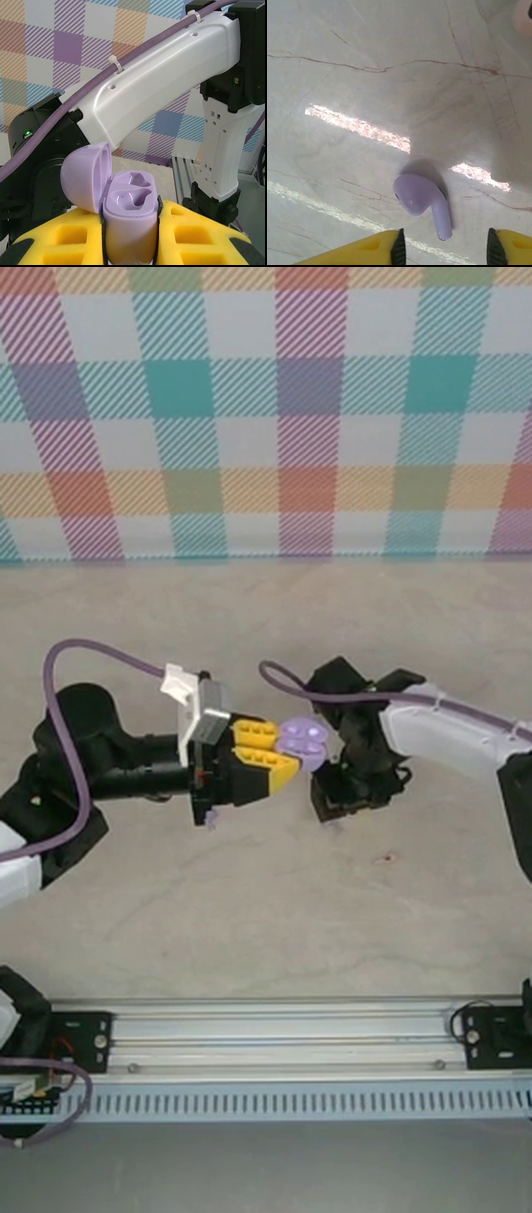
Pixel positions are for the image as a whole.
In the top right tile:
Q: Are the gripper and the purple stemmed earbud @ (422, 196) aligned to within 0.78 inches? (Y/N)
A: Y
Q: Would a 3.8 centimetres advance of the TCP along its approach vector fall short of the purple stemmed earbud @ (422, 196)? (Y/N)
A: N
